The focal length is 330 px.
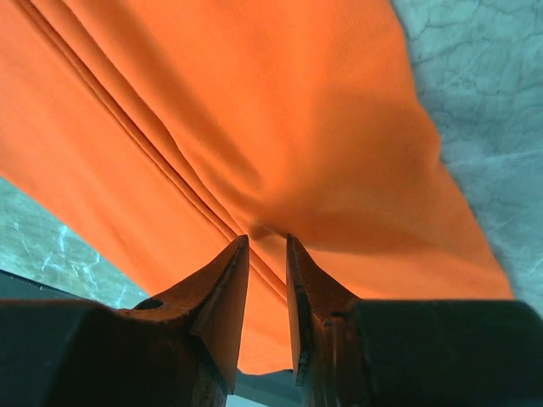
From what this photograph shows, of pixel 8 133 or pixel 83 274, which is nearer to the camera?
pixel 8 133

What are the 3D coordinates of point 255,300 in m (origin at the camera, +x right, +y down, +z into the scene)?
(-0.014, 0.064, 0.215)

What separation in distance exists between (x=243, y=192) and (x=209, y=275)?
0.194 ft

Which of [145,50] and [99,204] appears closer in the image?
[145,50]

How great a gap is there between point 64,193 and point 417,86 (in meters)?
0.19

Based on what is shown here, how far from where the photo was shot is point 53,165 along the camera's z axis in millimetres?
179

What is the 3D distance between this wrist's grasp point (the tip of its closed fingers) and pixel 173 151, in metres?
0.06

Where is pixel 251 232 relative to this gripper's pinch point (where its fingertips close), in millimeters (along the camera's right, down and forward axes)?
(-8, -3, 19)

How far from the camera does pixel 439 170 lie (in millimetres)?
119

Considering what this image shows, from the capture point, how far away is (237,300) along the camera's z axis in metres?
0.12

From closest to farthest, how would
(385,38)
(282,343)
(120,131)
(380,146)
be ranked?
(385,38) → (380,146) → (120,131) → (282,343)

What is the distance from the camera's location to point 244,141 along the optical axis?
136 mm

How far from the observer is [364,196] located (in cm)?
13.3

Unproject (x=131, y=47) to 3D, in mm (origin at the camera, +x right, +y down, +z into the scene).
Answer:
(-53, -56, 119)

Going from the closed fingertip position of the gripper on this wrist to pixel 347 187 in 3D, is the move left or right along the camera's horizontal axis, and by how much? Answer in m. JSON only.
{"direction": "right", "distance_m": 0.033}

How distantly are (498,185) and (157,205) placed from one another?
0.16 metres

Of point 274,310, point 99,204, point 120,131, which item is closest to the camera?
point 120,131

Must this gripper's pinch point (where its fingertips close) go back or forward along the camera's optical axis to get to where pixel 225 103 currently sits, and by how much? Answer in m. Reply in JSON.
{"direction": "back", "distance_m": 0.022}

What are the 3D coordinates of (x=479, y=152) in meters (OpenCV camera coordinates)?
(0.069, -0.017, 0.112)

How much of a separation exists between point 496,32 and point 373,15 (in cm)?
3.3

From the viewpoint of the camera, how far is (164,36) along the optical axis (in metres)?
0.12

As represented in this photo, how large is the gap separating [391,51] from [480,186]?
6.1 centimetres

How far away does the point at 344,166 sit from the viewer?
12.6 cm

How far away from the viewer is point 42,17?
0.12 meters

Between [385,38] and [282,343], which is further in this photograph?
[282,343]

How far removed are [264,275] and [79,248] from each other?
149mm

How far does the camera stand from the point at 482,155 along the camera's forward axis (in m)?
0.11
